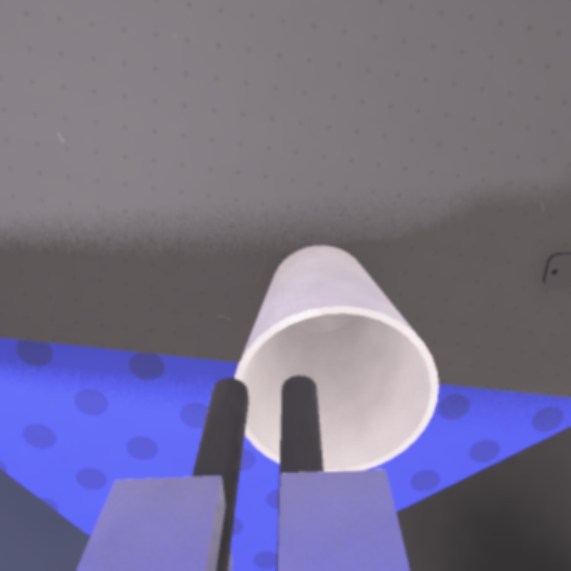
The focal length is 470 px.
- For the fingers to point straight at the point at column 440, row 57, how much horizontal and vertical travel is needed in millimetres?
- 86 mm to the right / 87 mm up
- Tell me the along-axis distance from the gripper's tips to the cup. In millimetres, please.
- approx. 127 mm
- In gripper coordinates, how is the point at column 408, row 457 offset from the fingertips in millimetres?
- 96 mm to the right / 191 mm down / 164 mm forward
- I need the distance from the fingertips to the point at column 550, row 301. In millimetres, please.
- approx. 247 mm
